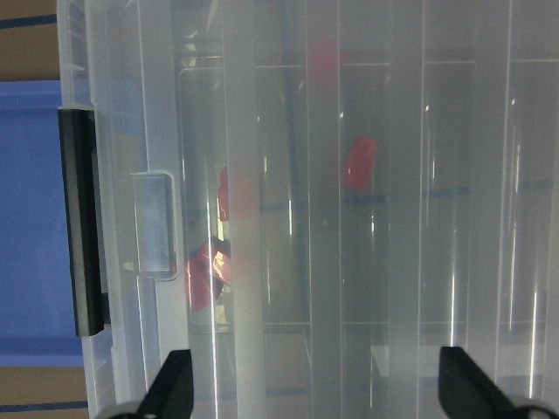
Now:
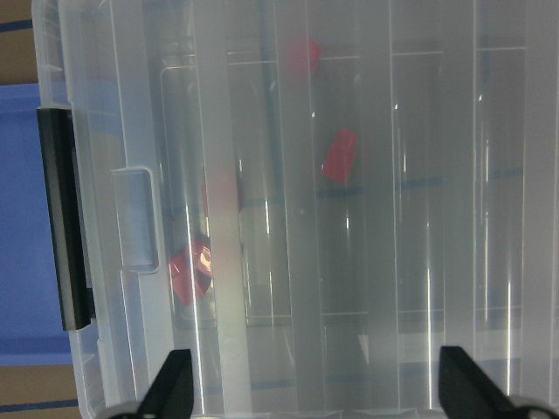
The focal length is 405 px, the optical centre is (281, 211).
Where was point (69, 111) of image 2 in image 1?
[91, 112]
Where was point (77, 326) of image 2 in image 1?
[90, 332]
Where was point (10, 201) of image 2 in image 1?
[20, 198]
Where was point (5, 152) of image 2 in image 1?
[16, 148]
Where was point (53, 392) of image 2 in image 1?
[56, 393]
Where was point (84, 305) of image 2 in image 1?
[98, 311]
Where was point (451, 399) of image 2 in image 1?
on the gripper
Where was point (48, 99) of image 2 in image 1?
[70, 99]
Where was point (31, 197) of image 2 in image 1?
[41, 195]
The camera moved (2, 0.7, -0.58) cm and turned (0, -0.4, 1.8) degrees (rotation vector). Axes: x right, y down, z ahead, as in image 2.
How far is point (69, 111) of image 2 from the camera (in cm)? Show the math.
Match in image 1: (91, 112)
Lens distortion: small
With the camera's turn undone = (91, 112) rotated by (0, 0.4, -1.8) degrees = (91, 118)
Disparity in x = 91 - 69 = 22 px
Pixels from centre = 91 - 281 = -190 px
Depth = (focal length * move right - pixels from centre * move ahead) / disparity = (405 * 2 - (-190) * (-0.58)) / 22 = (810 - 110.2) / 22 = 699.8 / 22 = 31.8 cm
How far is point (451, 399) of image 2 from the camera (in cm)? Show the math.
Match in image 1: it moves with the camera, so can't triangulate
Depth ~ 13.5 cm
